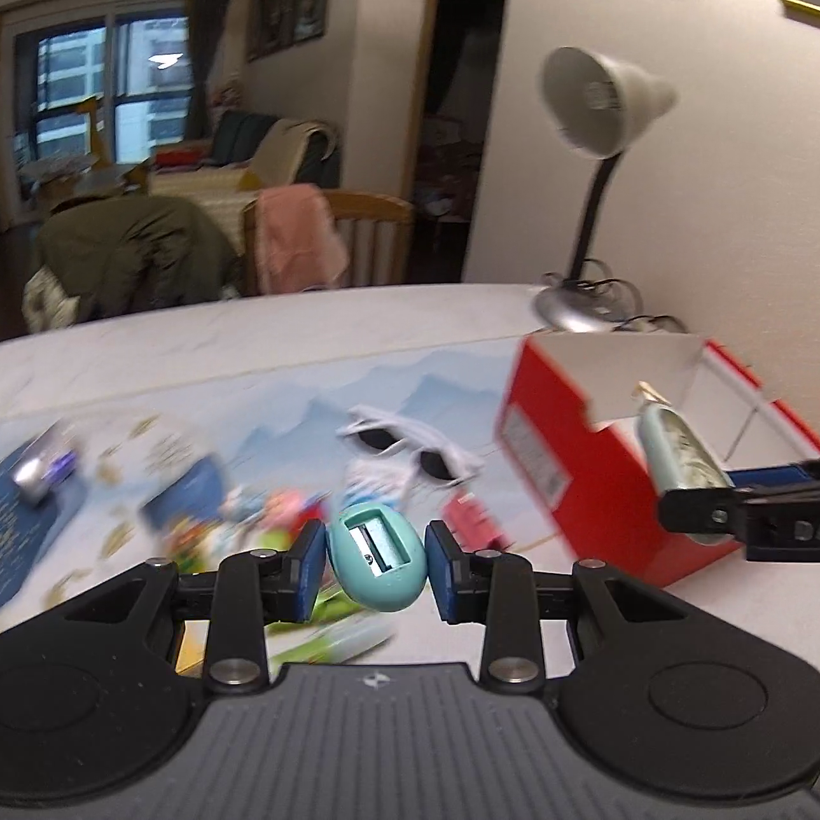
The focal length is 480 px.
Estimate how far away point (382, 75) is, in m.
1.749
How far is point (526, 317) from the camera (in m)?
0.698
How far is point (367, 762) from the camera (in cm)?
4.3
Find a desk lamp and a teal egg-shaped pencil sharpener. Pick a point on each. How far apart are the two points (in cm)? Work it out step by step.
Desk lamp: pixel (604, 100), depth ≈ 42.1 cm
Teal egg-shaped pencil sharpener: pixel (378, 554), depth ≈ 13.5 cm
Gap across the image ≈ 49.3 cm
Depth gap = 42.1 - 13.5 = 28.6 cm
Straight-line distance = sqrt(gap across the image^2 + depth gap^2) = sqrt(49.3^2 + 28.6^2) = 57.0 cm
